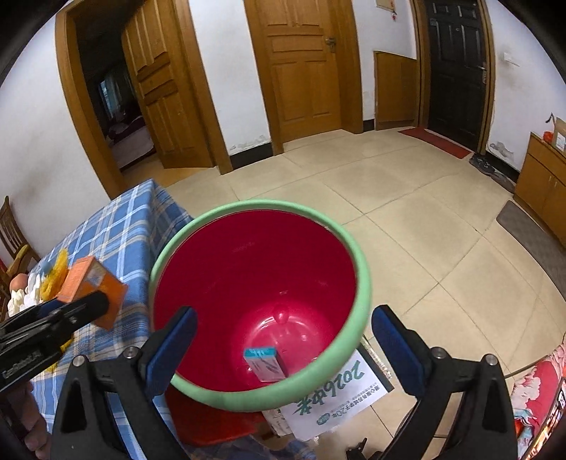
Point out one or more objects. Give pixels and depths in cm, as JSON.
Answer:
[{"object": "bin", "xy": [364, 283], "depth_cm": 16.9}, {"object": "printed sheet", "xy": [336, 396], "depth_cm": 30.3}]

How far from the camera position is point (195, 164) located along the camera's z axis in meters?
1.784

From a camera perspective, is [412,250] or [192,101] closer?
[412,250]

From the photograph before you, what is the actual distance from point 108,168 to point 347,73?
2149 mm

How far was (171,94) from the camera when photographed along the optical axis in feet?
4.203

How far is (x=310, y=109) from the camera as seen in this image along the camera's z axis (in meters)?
1.720

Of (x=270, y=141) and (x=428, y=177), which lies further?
(x=270, y=141)

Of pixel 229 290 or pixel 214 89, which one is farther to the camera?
pixel 214 89

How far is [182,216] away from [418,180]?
1.390 meters

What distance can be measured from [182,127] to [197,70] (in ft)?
2.067

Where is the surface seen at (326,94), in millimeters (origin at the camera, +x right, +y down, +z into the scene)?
(406, -1444, 1674)

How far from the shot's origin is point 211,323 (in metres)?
0.330

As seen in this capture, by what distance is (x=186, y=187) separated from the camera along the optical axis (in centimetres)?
158.4

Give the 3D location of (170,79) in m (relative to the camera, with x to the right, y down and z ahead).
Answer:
(-0.893, -1.320, 1.160)

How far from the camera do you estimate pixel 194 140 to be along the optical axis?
5.189 feet

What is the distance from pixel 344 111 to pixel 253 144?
104.7 cm

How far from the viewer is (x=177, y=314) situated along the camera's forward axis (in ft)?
0.308

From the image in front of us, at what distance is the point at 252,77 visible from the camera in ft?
3.864
